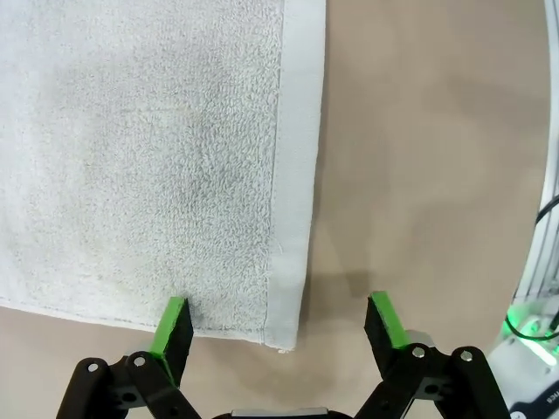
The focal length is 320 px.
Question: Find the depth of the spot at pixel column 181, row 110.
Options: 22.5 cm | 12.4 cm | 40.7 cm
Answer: 12.4 cm

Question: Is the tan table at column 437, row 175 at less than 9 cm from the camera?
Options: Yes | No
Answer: No

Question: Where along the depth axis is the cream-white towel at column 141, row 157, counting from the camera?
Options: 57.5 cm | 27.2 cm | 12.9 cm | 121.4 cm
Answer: 12.9 cm

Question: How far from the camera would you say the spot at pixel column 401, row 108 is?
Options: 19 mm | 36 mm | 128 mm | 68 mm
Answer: 128 mm

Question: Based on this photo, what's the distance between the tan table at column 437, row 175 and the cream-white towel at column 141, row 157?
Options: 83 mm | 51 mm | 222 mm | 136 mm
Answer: 136 mm

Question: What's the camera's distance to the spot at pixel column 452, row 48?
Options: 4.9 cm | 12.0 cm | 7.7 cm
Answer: 12.0 cm

